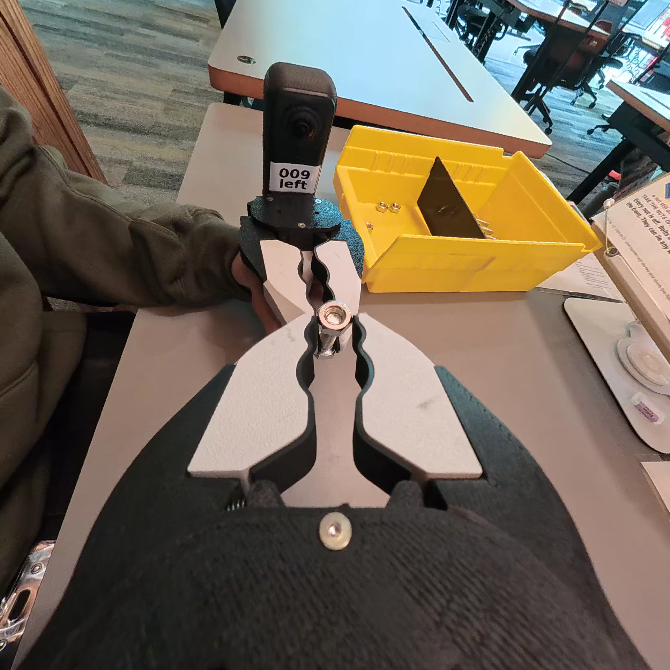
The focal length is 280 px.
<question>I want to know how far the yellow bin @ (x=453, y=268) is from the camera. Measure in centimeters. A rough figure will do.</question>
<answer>Maybe 34 cm.</answer>
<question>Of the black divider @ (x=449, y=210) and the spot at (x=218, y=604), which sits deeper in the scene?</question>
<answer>Looks like the black divider @ (x=449, y=210).</answer>
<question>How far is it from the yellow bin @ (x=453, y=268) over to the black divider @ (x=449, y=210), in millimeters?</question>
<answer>The distance is about 120 mm.</answer>
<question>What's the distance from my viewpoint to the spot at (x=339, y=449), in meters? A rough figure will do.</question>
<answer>0.26 m or so.</answer>
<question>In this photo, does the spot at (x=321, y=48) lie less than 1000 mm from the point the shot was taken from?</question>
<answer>yes</answer>
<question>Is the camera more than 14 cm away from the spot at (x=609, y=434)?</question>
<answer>yes</answer>
